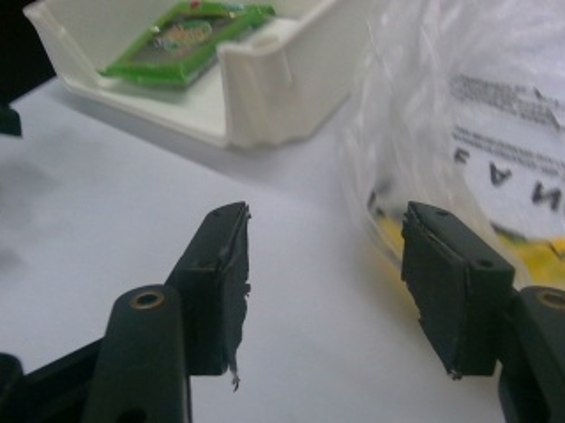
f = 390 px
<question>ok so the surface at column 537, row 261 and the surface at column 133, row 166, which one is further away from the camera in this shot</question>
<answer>The surface at column 133, row 166.</answer>
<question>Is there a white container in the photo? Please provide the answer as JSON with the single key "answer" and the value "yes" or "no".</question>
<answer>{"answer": "yes"}</answer>
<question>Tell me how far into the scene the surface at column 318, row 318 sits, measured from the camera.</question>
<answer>Approximately 0.187m.</answer>
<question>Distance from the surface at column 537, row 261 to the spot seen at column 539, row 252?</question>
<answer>Approximately 0.004m.</answer>
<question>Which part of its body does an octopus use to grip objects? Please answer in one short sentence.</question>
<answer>An octopus grips objects with the suckers on its arms.</answer>
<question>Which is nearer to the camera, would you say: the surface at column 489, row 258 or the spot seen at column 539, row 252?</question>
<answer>The surface at column 489, row 258.</answer>
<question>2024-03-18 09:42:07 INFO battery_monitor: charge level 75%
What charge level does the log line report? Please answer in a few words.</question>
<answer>75%</answer>
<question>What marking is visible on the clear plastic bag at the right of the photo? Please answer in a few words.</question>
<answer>Dark printed lettering</answer>
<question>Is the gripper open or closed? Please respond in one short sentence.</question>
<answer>The gripper is open.</answer>
